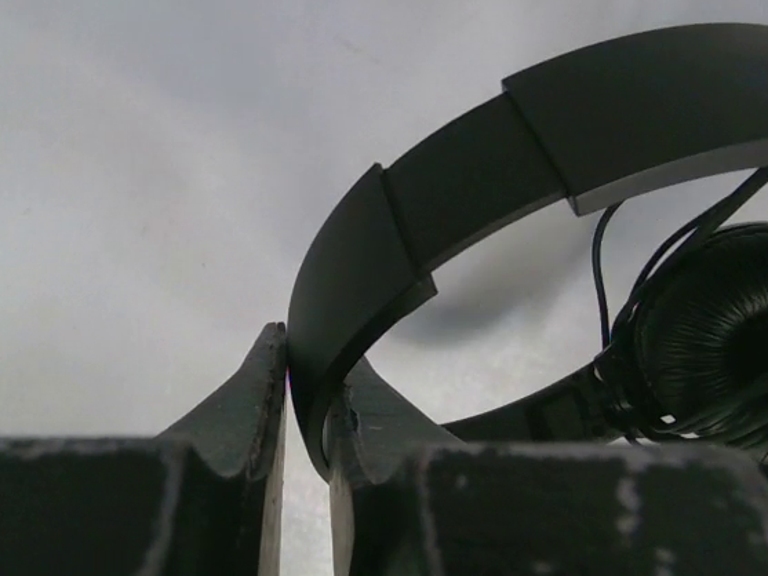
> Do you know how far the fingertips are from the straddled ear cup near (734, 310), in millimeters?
101
